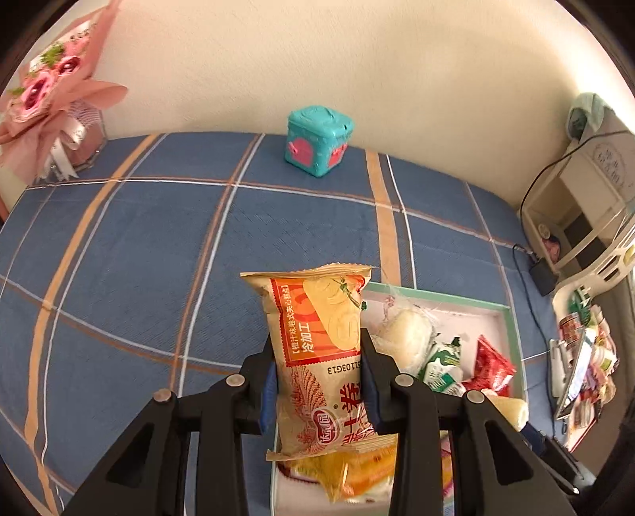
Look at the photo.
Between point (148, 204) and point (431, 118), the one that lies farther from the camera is point (431, 118).
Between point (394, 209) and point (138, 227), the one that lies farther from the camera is point (394, 209).
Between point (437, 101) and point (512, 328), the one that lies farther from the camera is point (437, 101).
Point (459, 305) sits 0.257m from the camera.
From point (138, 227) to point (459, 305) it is 0.409m.
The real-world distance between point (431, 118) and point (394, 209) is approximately 0.244m.
